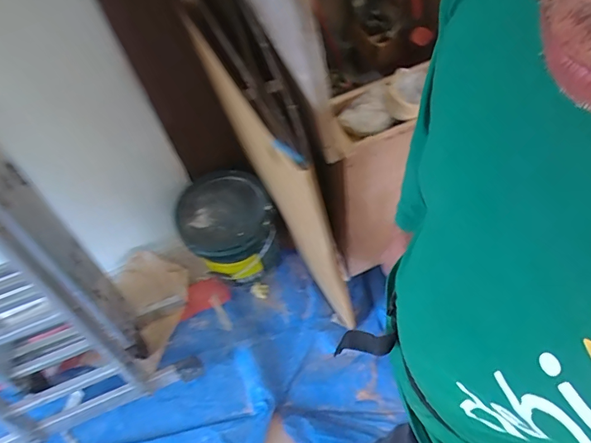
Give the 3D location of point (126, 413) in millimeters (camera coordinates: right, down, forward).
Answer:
(-524, 599, 1411)

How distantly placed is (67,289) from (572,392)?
1.11 metres

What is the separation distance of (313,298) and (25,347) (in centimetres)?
87.5

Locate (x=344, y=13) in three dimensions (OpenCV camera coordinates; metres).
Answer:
(0.177, -0.752, 1.574)

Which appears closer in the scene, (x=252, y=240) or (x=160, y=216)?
(x=252, y=240)

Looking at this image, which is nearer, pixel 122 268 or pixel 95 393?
pixel 95 393

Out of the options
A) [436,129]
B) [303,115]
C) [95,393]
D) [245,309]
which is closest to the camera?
[436,129]

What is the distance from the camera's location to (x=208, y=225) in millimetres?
1371

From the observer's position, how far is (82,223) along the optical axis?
4.571 ft

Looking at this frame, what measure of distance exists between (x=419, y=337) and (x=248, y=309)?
3.823 feet

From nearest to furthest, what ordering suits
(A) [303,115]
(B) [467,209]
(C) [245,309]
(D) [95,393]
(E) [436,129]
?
(B) [467,209] → (E) [436,129] → (A) [303,115] → (D) [95,393] → (C) [245,309]

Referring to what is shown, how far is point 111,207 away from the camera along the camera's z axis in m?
1.45

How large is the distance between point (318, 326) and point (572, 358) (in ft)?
4.10

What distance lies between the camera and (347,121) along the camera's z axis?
0.97 meters

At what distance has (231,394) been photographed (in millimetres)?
1368

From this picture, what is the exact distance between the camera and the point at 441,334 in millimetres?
362

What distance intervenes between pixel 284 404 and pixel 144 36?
1.07 meters

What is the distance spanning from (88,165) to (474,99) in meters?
1.21

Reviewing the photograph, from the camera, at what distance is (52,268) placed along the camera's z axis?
3.500 feet

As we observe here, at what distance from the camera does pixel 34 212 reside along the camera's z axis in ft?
3.48

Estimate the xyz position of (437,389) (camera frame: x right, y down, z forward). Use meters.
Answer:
(0.129, 0.153, 0.391)

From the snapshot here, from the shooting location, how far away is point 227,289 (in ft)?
5.19

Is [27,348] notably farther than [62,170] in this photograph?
Yes
